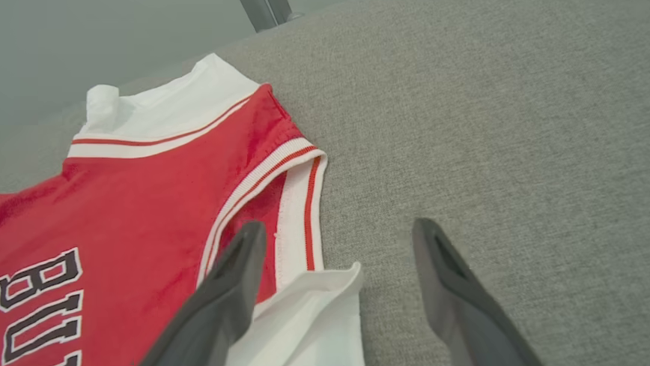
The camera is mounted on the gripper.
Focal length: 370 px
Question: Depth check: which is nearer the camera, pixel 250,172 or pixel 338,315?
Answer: pixel 338,315

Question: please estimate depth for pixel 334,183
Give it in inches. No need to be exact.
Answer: approx. 8 inches

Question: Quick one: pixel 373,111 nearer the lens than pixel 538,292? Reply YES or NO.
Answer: NO

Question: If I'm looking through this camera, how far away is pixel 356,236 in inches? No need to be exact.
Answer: approx. 7 inches

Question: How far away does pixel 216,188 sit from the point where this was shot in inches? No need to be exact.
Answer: approx. 8 inches

